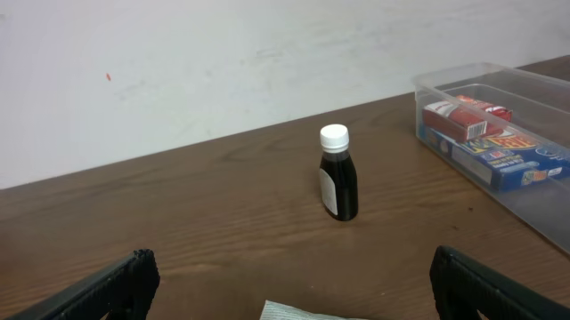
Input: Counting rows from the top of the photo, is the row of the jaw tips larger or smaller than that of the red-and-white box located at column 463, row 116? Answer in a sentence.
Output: The row number is larger for the jaw tips.
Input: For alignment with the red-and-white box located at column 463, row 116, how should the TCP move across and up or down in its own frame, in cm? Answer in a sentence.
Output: Aligning the claw with the red-and-white box located at column 463, row 116 in the end effector's frame takes 21 centimetres right and 3 centimetres down.
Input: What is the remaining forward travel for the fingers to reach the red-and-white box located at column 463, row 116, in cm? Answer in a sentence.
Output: Depth-wise, along the approach, the red-and-white box located at column 463, row 116 lies in front of the fingers by 26 centimetres.
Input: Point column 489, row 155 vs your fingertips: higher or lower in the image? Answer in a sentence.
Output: In the image, point column 489, row 155 appears higher than the fingertips.
